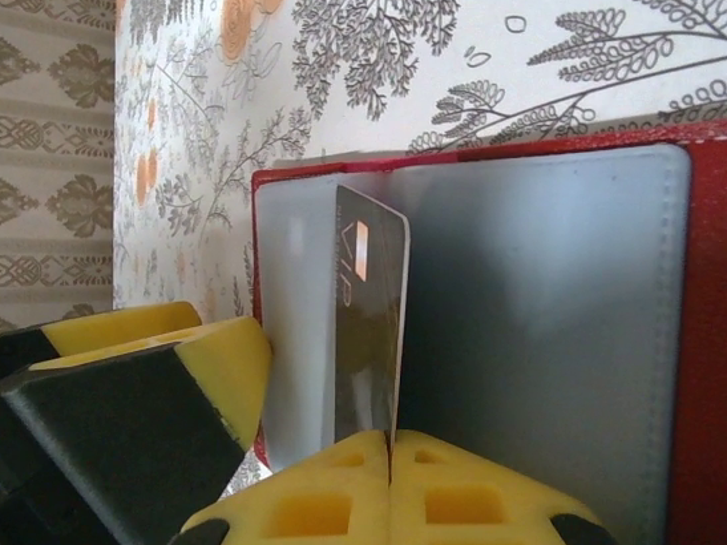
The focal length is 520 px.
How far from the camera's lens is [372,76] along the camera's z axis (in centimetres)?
13.4

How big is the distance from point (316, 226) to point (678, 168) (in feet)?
0.30

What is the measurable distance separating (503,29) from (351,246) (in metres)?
0.05

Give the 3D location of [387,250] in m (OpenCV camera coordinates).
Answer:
(0.004, -0.004, 0.094)

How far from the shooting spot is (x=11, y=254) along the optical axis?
21.30 inches

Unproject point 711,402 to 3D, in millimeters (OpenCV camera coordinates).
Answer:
(45, 17, 65)

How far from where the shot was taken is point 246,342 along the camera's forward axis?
0.16m

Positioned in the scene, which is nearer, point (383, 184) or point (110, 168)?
point (383, 184)

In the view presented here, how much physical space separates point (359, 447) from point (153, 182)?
12.88 inches

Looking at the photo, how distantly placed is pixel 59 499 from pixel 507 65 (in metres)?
0.14

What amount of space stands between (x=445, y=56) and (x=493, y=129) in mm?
23

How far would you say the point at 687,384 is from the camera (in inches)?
2.64

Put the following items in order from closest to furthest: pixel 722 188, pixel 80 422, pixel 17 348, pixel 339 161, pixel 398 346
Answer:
pixel 722 188 < pixel 398 346 < pixel 80 422 < pixel 339 161 < pixel 17 348

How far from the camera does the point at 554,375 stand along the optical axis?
0.08 metres

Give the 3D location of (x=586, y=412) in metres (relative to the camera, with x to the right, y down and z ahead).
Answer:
(0.035, 0.022, 0.079)

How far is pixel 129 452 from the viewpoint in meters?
0.12

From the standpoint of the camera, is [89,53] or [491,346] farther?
[89,53]

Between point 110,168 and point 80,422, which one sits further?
point 110,168

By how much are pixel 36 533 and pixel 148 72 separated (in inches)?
13.38

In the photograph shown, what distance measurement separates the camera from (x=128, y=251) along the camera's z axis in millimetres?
453

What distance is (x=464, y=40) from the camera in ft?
0.35

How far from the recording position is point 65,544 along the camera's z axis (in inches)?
4.90

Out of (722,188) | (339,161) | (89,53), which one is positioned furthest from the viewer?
(89,53)
